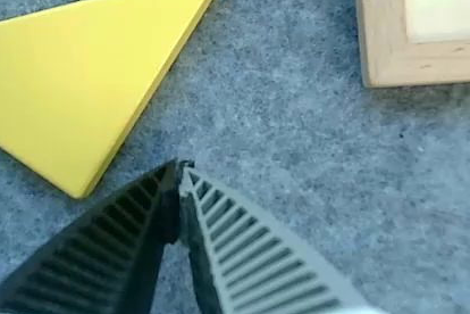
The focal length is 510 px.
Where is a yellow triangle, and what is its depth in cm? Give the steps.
Pixel: (59, 74)
Opposite edges: (49, 9), (94, 185)
Size in pixels = sqrt((94 - 49)**2 + (185 - 9)**2) = 182 px
True size ~ 4.4 cm
Depth = focal length * true size / size in pixels = 510 * 4.4 / 182 = 12.3 cm
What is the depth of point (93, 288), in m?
0.09
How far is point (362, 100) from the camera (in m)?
0.12
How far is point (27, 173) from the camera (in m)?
0.13
